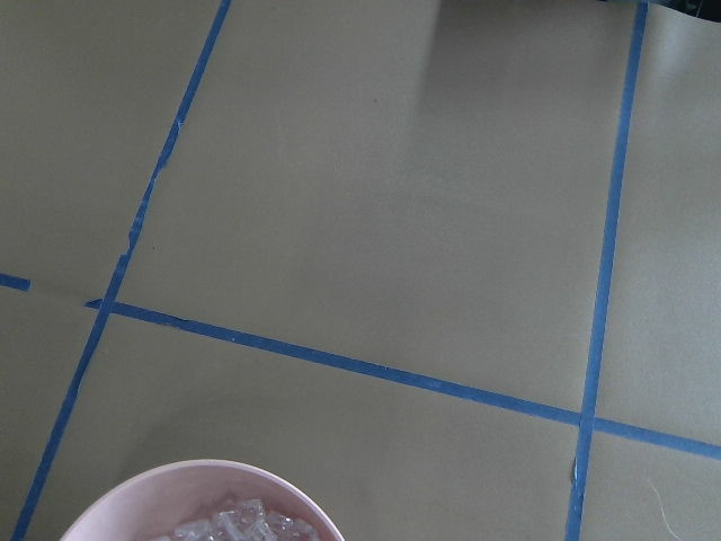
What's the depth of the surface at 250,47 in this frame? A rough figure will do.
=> 0.50 metres
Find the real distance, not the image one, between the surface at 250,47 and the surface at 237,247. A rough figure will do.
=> 0.20 metres
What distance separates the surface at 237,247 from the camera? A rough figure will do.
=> 0.45 metres
